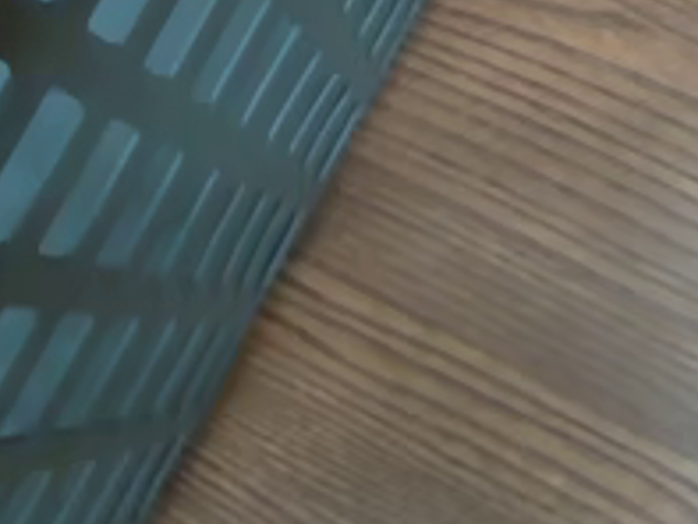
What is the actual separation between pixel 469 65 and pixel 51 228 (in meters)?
0.210

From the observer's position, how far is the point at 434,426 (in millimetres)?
377

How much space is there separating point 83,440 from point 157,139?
85 mm

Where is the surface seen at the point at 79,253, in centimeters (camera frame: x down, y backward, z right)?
(-0.2, -22.2, -4.8)

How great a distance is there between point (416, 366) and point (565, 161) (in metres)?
0.083

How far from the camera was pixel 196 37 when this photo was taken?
0.219 m

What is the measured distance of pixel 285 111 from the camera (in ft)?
0.960

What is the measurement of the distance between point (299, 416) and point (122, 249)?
0.159 meters

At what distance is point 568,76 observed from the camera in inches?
14.81

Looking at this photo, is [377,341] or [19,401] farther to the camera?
[377,341]

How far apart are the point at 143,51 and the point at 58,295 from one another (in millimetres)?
50

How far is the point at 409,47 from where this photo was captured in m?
0.392

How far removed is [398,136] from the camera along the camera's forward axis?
390mm

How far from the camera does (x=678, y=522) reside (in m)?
0.353

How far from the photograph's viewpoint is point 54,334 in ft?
0.770

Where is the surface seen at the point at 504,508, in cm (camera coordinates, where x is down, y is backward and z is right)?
(7.7, -36.8, 5.0)

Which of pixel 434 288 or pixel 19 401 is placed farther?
pixel 434 288

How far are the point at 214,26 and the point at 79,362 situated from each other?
0.077 m

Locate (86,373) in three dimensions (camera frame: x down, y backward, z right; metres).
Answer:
(0.023, -0.259, -0.054)

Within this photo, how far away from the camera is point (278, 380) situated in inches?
15.43
